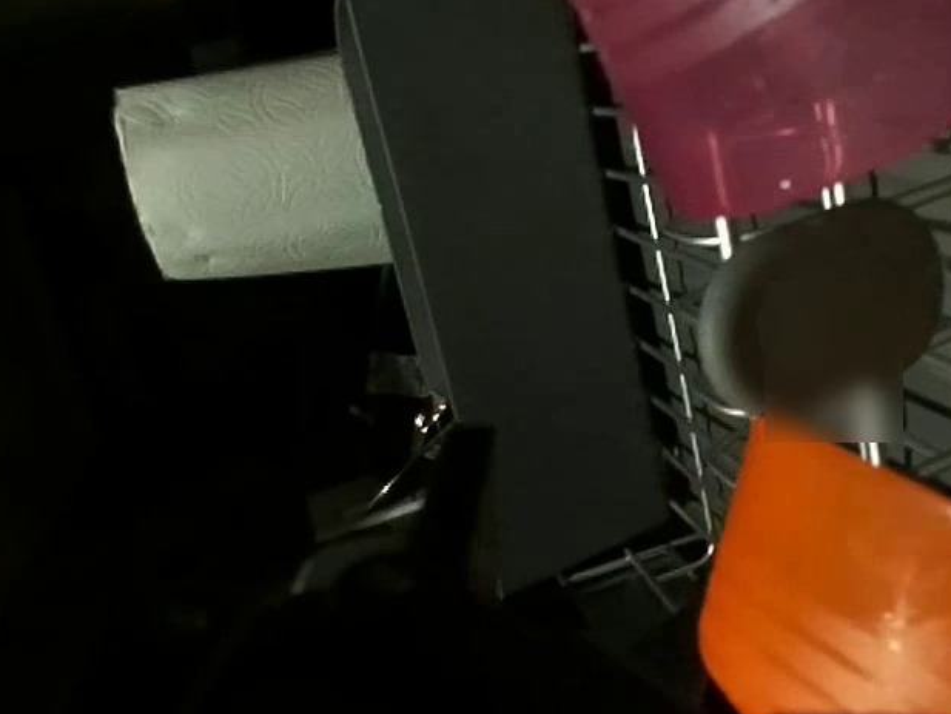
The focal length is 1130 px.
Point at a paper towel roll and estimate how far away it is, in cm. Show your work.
Location: (238, 139)
Edge pixels: (232, 72), (266, 274)
Apparent size = sqrt((266 - 232)**2 + (274 - 72)**2) = 205 px
Physical size ~ 13.1 cm
Depth = focal length * physical size / apparent size = 1130 * 13.1 / 205 = 72.2 cm
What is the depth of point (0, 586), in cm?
97.9
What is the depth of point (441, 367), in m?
0.565
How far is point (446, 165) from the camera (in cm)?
53.8
